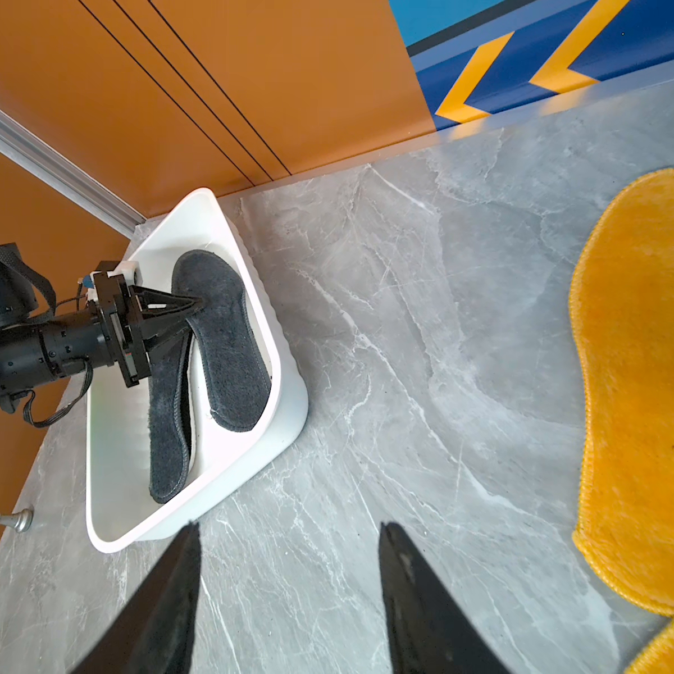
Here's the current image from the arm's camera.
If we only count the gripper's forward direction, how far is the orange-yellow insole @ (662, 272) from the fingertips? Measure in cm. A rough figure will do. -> The orange-yellow insole @ (662, 272): 16 centimetres.
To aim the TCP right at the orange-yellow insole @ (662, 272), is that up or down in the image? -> I'd say up.
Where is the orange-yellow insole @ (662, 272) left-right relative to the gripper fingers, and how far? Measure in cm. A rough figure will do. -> Looks like 23 centimetres right.
